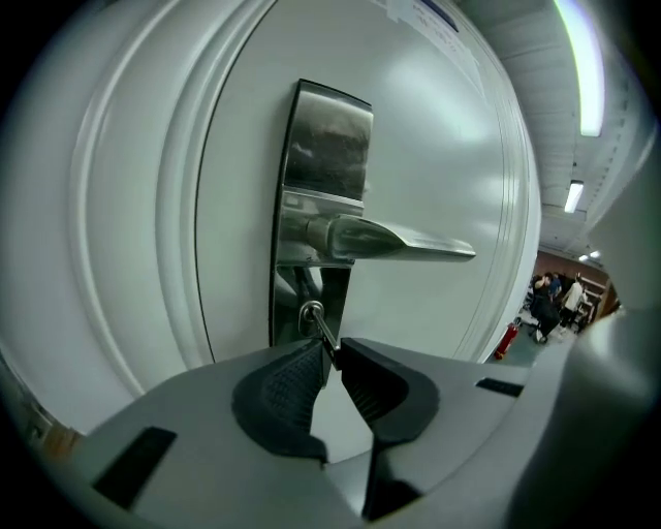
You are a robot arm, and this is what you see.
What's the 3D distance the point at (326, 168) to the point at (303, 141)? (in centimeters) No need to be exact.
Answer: 3
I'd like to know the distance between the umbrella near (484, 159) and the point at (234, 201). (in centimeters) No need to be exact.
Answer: Not in frame.
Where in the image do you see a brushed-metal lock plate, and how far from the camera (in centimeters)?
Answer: (322, 196), 11 centimeters
